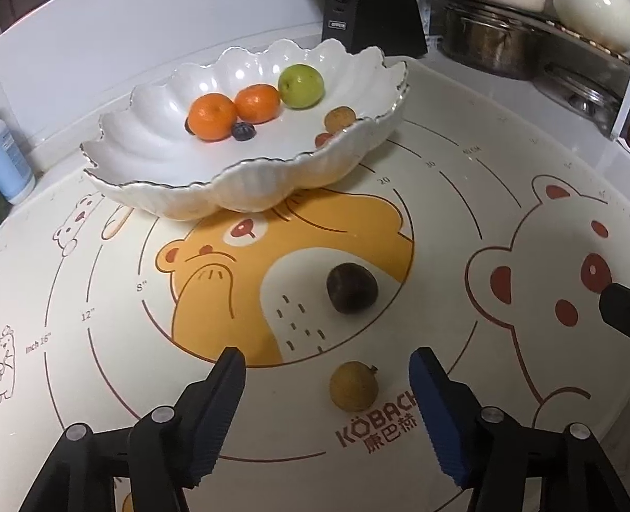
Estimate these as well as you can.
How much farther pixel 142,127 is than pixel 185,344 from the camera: 11.4 centimeters.
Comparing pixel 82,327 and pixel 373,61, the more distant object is pixel 373,61.
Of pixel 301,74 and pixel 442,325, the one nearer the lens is pixel 442,325.
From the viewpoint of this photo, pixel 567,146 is 27.5 centimeters away.
